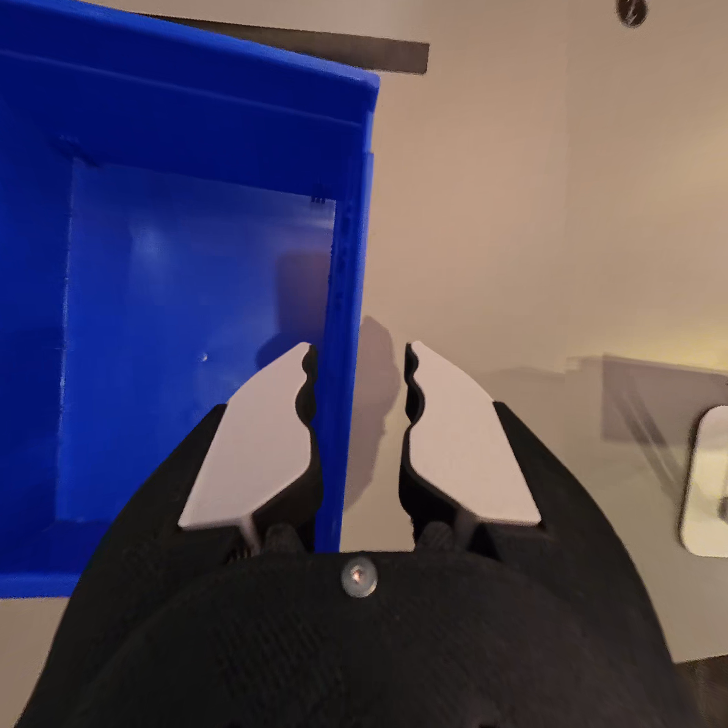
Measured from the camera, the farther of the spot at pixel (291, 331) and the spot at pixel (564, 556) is the spot at pixel (291, 331).
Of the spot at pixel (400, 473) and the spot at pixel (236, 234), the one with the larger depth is the spot at pixel (236, 234).
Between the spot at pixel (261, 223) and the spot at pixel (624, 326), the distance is 364 mm.
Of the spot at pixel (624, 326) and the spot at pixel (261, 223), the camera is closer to the spot at pixel (261, 223).
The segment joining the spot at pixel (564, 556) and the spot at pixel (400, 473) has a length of 35 mm.
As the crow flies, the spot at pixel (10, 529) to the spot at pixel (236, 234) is 241 mm.
